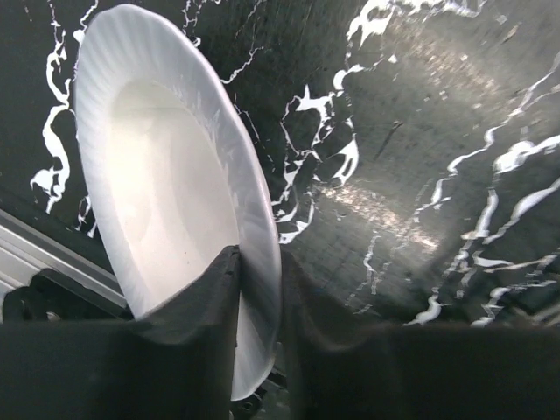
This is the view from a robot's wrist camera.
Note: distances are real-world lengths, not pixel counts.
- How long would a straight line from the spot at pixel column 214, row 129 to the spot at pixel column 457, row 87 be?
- 14.2 cm
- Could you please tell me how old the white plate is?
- Sorry, the plate's age can't be told from this photo.
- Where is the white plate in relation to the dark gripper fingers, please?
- Between the gripper fingers
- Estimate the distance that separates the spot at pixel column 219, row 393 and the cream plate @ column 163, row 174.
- 13.2 cm
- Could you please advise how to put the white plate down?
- Lower it slowly and gently
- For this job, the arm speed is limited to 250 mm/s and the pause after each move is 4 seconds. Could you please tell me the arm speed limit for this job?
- The arm speed limit is 250 mm/s.
